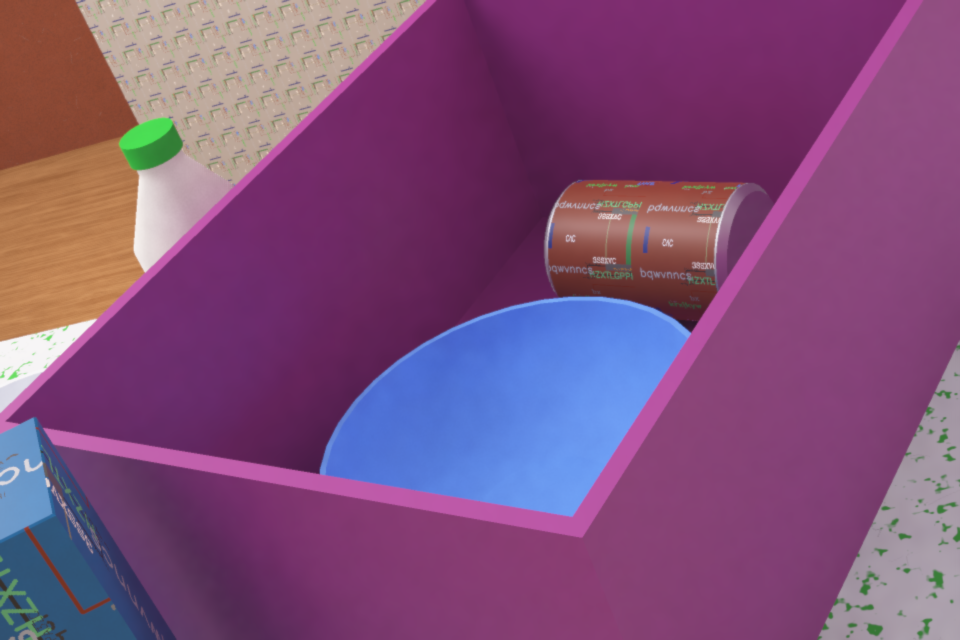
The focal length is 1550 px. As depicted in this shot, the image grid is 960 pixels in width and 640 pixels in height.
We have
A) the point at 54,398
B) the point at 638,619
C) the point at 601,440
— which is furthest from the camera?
the point at 601,440

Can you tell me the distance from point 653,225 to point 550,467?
0.450 feet

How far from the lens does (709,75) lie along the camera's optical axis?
844mm

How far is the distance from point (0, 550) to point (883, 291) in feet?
1.249

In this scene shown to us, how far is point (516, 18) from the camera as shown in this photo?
88.7 cm

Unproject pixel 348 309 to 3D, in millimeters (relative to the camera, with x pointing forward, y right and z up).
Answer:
(833, -71, 6)

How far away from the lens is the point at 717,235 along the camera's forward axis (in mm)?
778

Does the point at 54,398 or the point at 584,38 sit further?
the point at 584,38

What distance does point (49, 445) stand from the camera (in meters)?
0.591

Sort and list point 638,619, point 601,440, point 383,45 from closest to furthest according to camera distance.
1. point 638,619
2. point 601,440
3. point 383,45

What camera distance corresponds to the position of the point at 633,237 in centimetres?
80.6

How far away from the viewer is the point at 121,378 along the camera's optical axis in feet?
2.319

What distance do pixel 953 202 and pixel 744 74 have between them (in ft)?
0.478

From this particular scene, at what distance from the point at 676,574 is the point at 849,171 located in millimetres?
198

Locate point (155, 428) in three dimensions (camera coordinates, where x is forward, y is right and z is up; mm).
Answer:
(726, -152, -51)

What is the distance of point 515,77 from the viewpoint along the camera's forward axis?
3.007 feet

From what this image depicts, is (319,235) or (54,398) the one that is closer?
(54,398)

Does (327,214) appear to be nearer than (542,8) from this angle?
Yes

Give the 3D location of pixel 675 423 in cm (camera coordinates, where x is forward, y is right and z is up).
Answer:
(52.7, 6.7, -3.5)

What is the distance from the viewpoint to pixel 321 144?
0.807m

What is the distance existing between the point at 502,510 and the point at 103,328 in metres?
0.267

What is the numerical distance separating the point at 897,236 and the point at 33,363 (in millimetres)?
616

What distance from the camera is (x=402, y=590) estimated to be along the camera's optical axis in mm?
560
